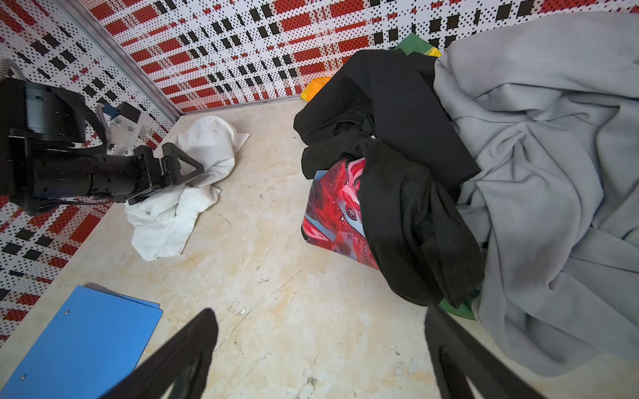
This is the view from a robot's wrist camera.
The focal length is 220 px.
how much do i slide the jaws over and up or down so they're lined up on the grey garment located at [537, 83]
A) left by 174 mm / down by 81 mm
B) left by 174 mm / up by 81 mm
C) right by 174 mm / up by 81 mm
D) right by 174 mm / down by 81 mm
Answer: C)
